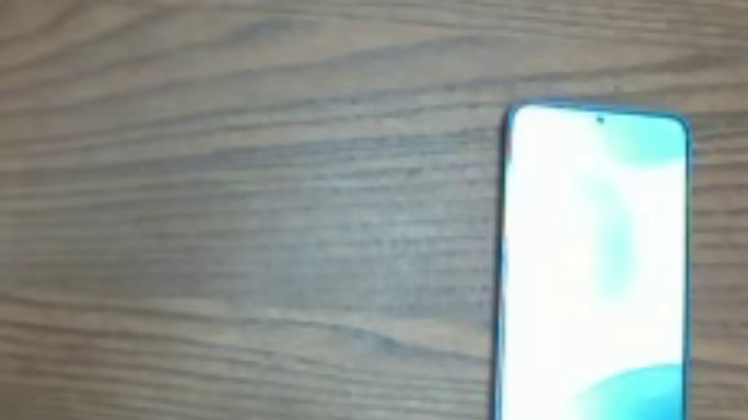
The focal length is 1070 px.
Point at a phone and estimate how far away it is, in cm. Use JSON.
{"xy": [592, 323], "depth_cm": 42.2}
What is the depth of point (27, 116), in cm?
43.3
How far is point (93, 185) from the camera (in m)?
0.430
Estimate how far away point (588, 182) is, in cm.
43.1
